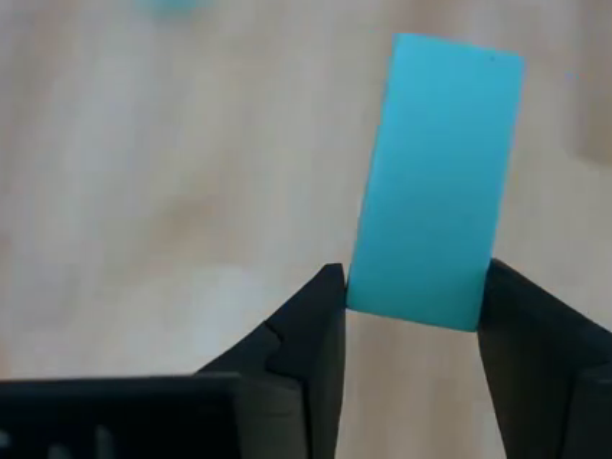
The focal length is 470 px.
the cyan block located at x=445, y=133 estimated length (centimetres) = 6.0
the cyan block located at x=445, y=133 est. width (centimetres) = 2.8
